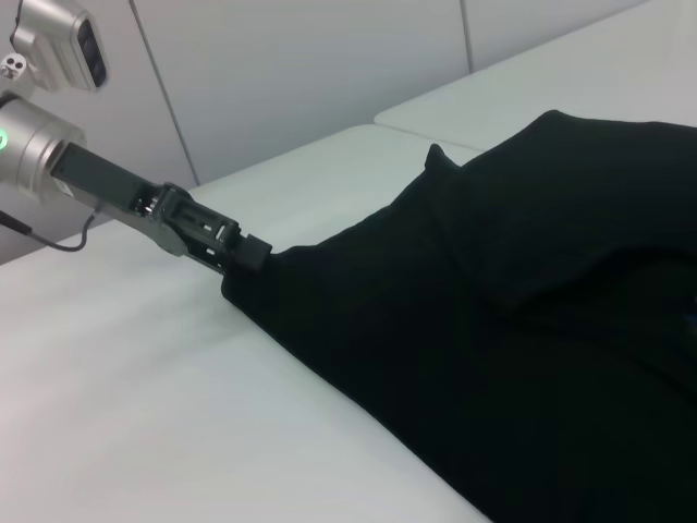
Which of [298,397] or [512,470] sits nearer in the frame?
[512,470]

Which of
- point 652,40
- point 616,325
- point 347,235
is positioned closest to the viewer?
point 616,325

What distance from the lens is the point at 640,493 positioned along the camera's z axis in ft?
0.861

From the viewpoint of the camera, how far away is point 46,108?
70.3cm

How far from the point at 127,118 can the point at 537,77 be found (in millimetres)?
475

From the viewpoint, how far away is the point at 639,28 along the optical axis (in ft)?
2.854

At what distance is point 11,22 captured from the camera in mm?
667

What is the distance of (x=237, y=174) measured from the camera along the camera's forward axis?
2.416ft

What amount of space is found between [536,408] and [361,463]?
0.087 m

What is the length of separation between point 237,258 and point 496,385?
210mm

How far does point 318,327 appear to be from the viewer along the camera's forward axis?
41.6 cm

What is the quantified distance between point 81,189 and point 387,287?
0.661 feet

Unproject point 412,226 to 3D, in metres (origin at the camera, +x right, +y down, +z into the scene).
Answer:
(0.044, -0.029, 0.507)

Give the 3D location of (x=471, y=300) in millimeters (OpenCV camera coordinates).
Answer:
(71, 23, 406)

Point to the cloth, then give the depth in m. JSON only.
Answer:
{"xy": [490, 328], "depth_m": 0.377}

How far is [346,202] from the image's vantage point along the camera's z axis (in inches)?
23.32

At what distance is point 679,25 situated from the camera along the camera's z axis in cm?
84.3

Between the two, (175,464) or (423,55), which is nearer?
(175,464)

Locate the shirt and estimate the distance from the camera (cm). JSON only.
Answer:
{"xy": [436, 234], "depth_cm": 48.8}
